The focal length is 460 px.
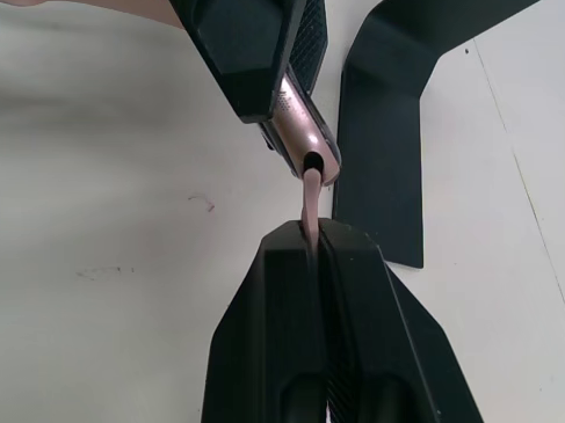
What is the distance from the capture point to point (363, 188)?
20.4cm

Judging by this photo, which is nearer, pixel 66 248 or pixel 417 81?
pixel 66 248

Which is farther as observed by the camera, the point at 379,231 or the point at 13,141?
the point at 379,231

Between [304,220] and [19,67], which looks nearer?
[304,220]

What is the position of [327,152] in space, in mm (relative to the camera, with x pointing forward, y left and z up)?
(93, -9, 12)

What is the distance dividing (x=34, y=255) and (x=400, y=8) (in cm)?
18.9

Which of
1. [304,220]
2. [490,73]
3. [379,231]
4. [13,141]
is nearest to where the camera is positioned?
[304,220]

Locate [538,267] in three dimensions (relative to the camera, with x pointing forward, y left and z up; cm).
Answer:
(27.8, -15.1, -3.3)

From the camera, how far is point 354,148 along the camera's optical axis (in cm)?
20.7

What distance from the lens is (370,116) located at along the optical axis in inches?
8.63

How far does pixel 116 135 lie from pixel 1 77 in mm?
38

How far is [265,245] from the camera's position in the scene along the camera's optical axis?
0.079 metres

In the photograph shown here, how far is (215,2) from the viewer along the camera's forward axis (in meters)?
0.069

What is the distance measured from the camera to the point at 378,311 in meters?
0.066

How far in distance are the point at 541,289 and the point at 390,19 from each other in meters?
0.178

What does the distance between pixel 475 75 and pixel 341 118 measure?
0.427 ft

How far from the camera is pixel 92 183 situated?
0.142 meters

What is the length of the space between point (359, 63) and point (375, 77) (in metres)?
0.011

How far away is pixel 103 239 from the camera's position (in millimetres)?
140

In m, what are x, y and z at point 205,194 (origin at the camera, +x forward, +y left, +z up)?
(0.162, 0.027, 0.006)

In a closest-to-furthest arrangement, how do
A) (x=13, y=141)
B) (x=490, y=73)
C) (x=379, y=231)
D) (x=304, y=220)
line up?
(x=304, y=220) → (x=13, y=141) → (x=379, y=231) → (x=490, y=73)

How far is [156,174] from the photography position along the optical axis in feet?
0.505
